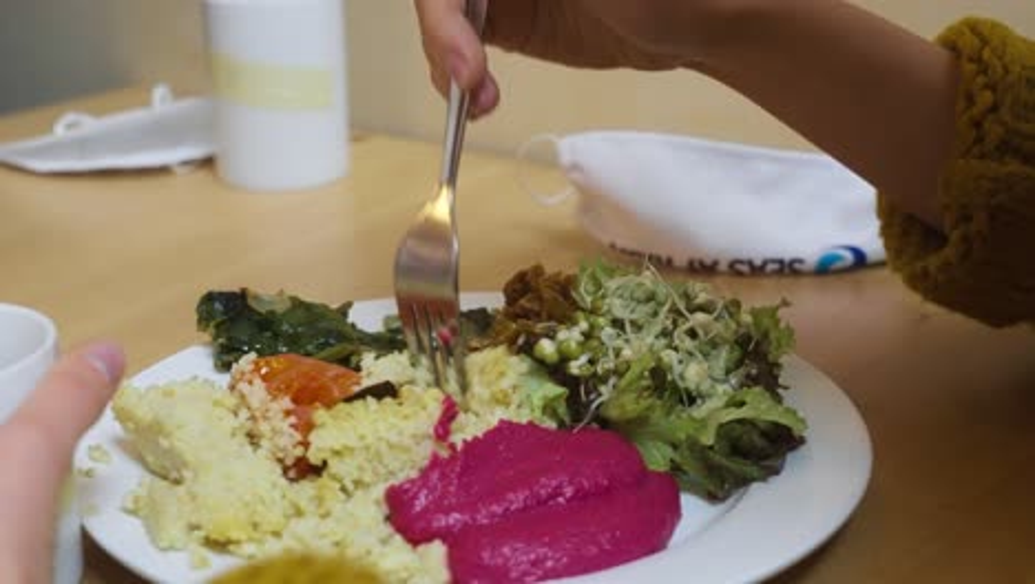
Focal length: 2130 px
**Need depth of the kale from the camera. Give it in centimetres.**
Close to 87.3 centimeters.

**Check the length of the kale. Give it in centimetres.**
It measures roughly 8.5 centimeters.

**What is the longest measurement of the yellow label on cup in centimetres?**
6.6 centimeters.

